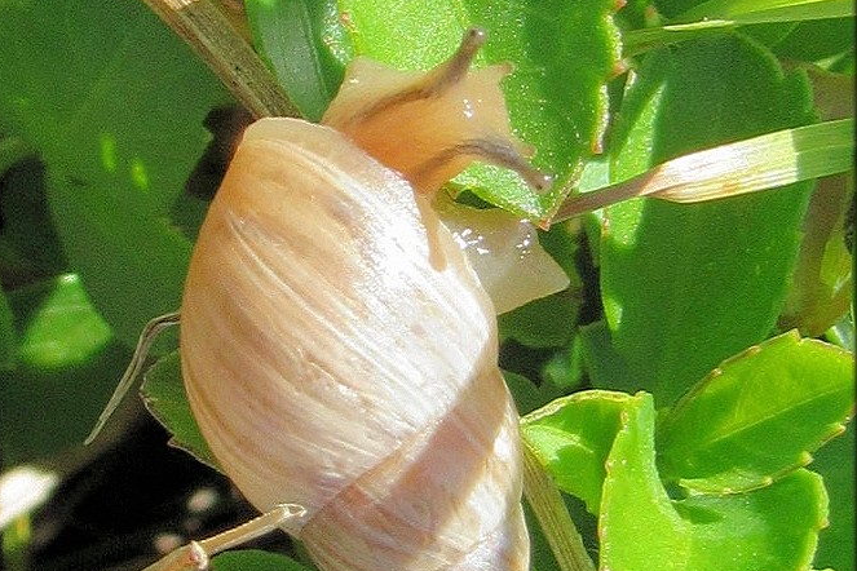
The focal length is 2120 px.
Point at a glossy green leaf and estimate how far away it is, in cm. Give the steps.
Position in the image: (705, 238)
Edges: (661, 403), (730, 36)
Size in the image = sqrt((730 - 661)^2 + (403 - 36)^2) = 373 px
Physical size: about 1.3 cm
Distance = focal length * physical size / size in the image = 2120 * 1.3 / 373 = 7.4 cm
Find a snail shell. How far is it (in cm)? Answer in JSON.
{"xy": [372, 355], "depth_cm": 6.8}
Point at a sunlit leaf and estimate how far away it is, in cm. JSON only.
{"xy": [697, 548], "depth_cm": 7.0}
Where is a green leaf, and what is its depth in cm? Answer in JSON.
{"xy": [93, 123], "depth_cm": 8.4}
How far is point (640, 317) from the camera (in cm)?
7.7
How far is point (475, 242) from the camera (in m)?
0.073
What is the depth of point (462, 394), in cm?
6.9
